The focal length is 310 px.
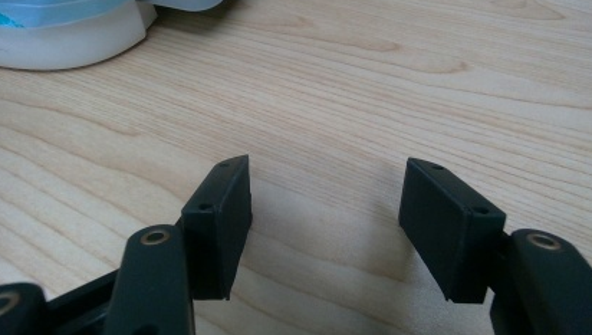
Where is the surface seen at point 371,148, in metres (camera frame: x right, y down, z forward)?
(0.030, -0.007, 0.124)

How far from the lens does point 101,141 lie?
4.83 inches

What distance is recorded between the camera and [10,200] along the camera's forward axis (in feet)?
0.36

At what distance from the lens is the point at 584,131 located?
13.0 cm

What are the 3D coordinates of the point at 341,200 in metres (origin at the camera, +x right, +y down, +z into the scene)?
(0.016, 0.012, 0.113)

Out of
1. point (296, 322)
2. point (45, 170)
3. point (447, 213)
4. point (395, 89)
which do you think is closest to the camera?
point (447, 213)

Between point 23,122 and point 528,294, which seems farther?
point 23,122

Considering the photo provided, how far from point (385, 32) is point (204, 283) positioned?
0.15 metres

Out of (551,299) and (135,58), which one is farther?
(135,58)

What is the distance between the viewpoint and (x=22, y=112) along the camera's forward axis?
129 millimetres

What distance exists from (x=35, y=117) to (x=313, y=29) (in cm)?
13.1

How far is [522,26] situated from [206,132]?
17.2 cm

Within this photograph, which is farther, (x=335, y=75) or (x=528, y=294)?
(x=335, y=75)

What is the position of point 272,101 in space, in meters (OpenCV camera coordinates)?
(-0.010, -0.028, 0.135)

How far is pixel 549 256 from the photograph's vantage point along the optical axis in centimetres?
5.8

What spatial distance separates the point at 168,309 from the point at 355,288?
2.56 inches

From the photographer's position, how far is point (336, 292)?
0.318ft

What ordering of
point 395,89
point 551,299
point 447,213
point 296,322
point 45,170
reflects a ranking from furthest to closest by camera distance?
point 395,89 > point 45,170 > point 296,322 > point 447,213 > point 551,299

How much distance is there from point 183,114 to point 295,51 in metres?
0.06

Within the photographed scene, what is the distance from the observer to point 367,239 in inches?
4.15

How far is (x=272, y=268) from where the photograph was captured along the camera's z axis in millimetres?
100

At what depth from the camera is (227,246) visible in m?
0.07

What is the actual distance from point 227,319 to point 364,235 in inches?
2.00
